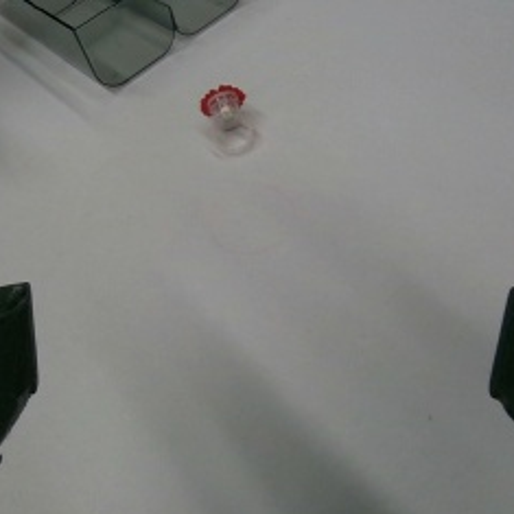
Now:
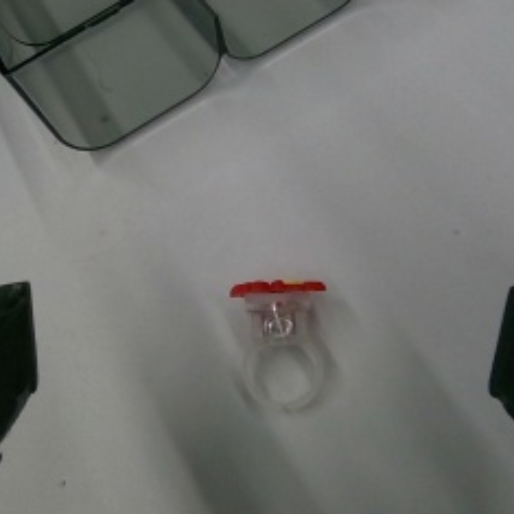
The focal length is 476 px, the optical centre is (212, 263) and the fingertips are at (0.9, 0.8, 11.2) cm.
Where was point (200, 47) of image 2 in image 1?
[160, 29]
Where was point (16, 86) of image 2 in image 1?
[74, 41]
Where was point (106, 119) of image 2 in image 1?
[115, 69]
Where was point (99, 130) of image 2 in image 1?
[113, 74]
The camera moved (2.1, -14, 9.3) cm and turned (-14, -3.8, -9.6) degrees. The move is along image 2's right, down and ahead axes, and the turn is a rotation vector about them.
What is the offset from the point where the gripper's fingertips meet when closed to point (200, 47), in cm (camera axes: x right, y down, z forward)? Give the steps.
Same point in image 1: (160, 29)
Lens distortion: small
With the camera's turn undone = (160, 29) rotated by (14, 3.8, 9.6) degrees = (243, -142)
Disparity in y = -142 - 47 = -189 px
Pixels from centre = -142 - 263 = -405 px
Depth = (focal length * move down - pixels from centre * move ahead) / disparity = (476 * (-14) - (-405) * 9.3) / (-189) = (-6664 - (-3766.5)) / (-189) = -2897.5 / (-189) = 15.3 cm
Right of the camera = (x - centre x) * depth / focal length = (200 - 212) * 15.3 / 476 = -0.4 cm
Down from the camera = (y - centre y) * depth / focal length = (47 - 263) * 15.3 / 476 = -6.9 cm
From the fingertips = (right, down, depth) - fingertips = (-0.4, -6.9, 15.3) - (0.9, 0.8, 11.2) = (-1.3, -7.7, 4.1) cm
Between the fingers? no
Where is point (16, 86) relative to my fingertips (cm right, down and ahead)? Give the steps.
Same point in image 1: (74, 41)
Lens distortion: small
With the camera's turn undone = (74, 41) rotated by (14, 3.8, 9.6) degrees = (143, -139)
Disparity in y = -139 - 86 = -225 px
Pixels from centre = -139 - 263 = -402 px
Depth = (focal length * move down - pixels from centre * move ahead) / disparity = (476 * (-14) - (-402) * 9.3) / (-225) = (-6664 - (-3738.6)) / (-225) = -2925.4 / (-225) = 13.0 cm
Right of the camera = (x - centre x) * depth / focal length = (16 - 212) * 13.0 / 476 = -5.4 cm
Down from the camera = (y - centre y) * depth / focal length = (86 - 263) * 13.0 / 476 = -4.8 cm
From the fingertips = (right, down, depth) - fingertips = (-5.4, -4.8, 13.0) - (0.9, 0.8, 11.2) = (-6.3, -5.6, 1.8) cm
Between the fingers? no
